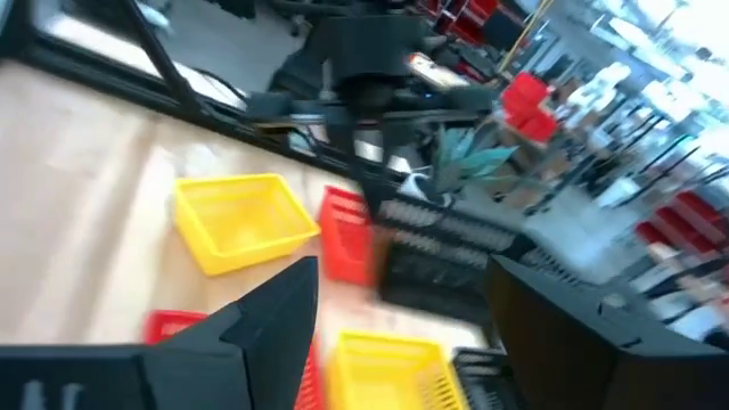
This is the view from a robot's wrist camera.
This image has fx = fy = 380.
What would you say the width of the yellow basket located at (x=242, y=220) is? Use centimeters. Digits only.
16.0

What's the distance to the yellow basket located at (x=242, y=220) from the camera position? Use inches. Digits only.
19.8

